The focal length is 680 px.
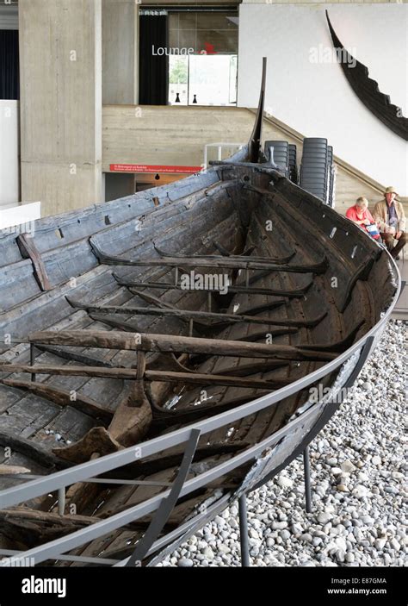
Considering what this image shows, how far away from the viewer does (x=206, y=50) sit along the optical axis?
15.0 meters

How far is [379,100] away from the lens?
41.0 ft

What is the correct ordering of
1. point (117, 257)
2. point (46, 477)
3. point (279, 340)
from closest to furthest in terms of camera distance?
point (46, 477) → point (279, 340) → point (117, 257)

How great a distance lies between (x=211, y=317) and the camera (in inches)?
128

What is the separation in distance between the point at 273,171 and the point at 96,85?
689 cm

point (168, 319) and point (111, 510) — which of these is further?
point (168, 319)

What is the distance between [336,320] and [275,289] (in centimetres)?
106

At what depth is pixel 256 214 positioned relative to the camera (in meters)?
6.27

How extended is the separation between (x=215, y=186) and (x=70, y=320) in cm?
321

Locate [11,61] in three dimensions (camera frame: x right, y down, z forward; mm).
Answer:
(-5414, -6783, 19266)

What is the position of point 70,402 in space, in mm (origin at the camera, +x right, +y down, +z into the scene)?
(-505, 373, 2582)

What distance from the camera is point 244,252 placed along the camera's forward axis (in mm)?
5641

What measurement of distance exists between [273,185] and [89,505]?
4.45m

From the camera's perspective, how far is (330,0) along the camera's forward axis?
495 inches

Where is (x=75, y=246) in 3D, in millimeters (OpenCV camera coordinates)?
(-729, -322, 3877)

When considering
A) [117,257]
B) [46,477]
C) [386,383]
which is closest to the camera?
[46,477]

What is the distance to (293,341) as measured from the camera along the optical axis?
10.9ft

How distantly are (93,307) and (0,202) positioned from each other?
966 centimetres

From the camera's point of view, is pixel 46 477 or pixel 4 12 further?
pixel 4 12

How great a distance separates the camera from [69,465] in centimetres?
221

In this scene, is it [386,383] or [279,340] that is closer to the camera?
[279,340]

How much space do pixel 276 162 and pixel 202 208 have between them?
5.74 metres

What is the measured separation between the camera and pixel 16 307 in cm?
310
